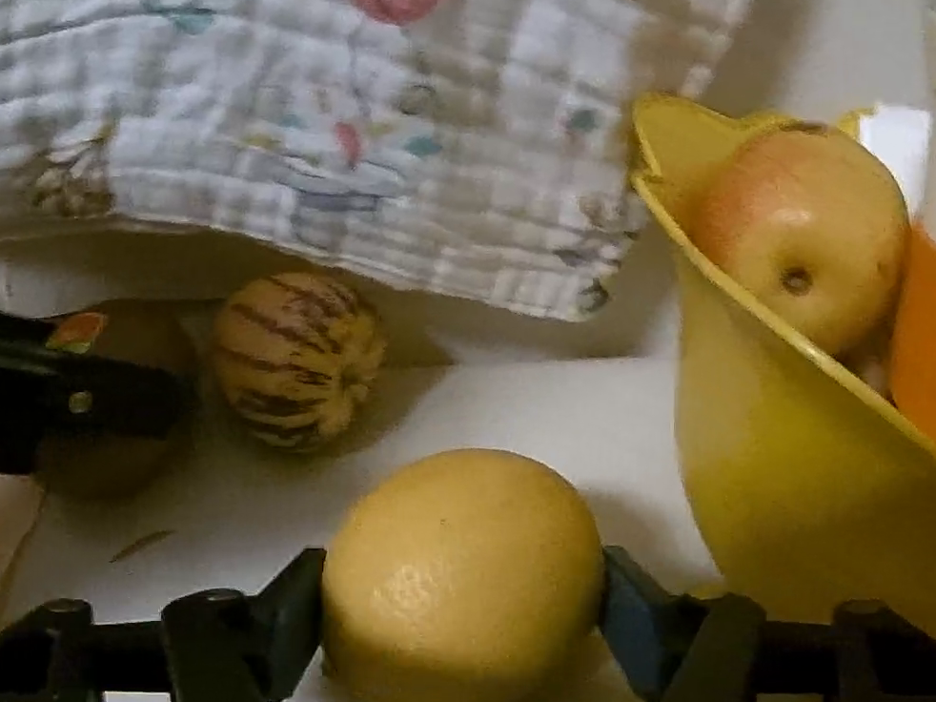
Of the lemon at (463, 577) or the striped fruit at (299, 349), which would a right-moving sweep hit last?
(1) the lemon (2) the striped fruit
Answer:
1
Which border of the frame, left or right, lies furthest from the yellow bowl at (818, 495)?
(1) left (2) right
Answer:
1
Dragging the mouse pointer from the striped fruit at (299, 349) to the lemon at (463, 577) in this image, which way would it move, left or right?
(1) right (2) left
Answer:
1
